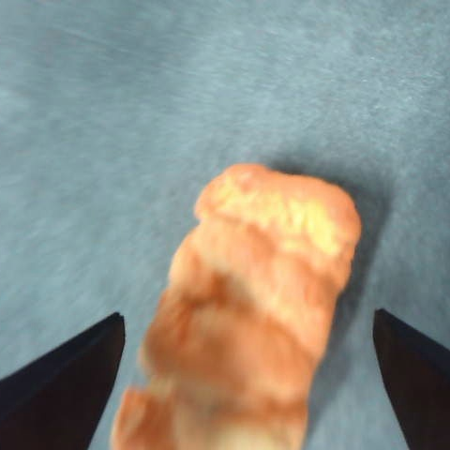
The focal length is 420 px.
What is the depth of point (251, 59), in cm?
17.7
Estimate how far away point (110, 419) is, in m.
0.164
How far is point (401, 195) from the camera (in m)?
0.158
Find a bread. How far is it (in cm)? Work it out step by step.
Location: (233, 347)
Edge pixels: (160, 298), (325, 345)
Apparent size = sqrt((325 - 160)^2 + (345 - 298)^2) = 172 px
True size: about 5.5 cm
Distance = focal length * true size / apparent size = 420 * 5.5 / 172 = 13.4 cm
